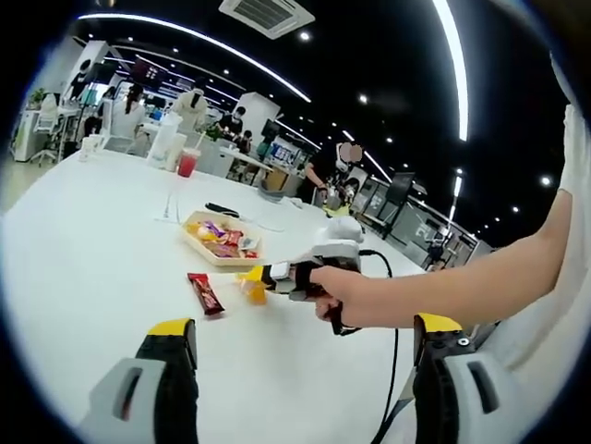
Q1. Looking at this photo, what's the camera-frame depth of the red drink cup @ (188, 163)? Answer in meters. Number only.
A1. 0.719

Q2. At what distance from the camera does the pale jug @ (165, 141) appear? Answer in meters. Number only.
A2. 0.632

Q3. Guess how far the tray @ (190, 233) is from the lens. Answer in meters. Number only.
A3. 0.388

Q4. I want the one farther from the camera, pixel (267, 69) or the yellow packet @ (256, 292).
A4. pixel (267, 69)

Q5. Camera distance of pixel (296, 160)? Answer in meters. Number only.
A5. 5.466

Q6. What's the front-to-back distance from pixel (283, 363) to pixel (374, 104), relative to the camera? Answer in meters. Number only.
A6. 2.967

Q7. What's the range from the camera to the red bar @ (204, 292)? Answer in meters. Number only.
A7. 0.267

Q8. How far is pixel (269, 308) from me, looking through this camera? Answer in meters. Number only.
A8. 0.330

